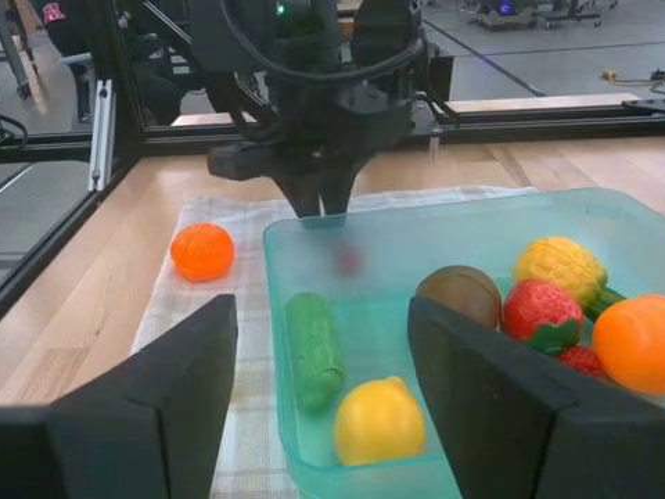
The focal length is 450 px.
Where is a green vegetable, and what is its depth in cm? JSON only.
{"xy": [317, 365], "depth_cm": 25.6}
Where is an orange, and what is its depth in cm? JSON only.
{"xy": [201, 250], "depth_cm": 36.2}
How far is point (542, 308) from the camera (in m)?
0.262
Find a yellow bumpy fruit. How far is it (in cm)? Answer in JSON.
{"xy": [554, 261], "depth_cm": 29.4}
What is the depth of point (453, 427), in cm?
8.6
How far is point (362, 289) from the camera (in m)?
0.344
